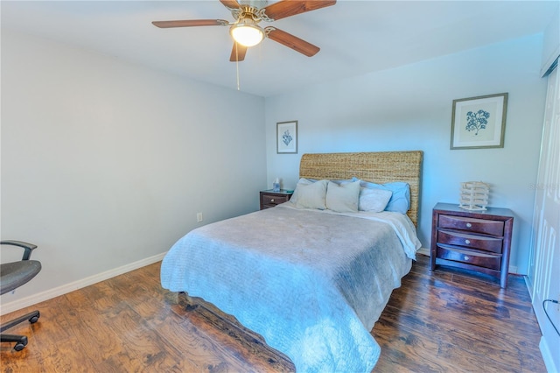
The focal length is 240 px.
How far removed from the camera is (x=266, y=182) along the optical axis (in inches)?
181

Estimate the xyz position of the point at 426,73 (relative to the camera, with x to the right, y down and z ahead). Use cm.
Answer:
(172, -132, 284)

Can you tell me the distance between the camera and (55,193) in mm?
2299

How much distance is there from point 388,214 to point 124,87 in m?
3.24

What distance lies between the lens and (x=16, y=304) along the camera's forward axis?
2.12 m

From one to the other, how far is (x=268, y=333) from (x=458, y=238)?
7.08ft

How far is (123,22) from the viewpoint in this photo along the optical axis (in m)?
1.96

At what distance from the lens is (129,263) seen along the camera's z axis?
2.86 m

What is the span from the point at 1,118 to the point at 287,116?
3.30 meters

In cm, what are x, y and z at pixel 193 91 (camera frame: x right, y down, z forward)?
(-118, -130, 332)

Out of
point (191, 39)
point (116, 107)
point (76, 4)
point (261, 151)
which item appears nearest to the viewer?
point (76, 4)

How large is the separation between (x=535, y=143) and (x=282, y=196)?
9.48 feet

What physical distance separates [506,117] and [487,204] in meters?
0.91

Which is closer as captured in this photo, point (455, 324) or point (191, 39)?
point (455, 324)

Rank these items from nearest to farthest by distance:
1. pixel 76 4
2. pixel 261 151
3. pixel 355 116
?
pixel 76 4 < pixel 355 116 < pixel 261 151

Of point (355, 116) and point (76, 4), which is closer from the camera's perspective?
point (76, 4)

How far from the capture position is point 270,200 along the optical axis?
12.9 ft

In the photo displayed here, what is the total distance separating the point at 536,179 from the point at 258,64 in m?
3.10

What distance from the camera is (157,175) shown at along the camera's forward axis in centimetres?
302

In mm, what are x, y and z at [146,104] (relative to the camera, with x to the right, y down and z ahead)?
(-1583, -971, 2879)

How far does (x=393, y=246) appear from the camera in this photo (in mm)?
2184

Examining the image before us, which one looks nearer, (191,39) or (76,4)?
(76,4)

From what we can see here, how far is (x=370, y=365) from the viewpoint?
4.24ft
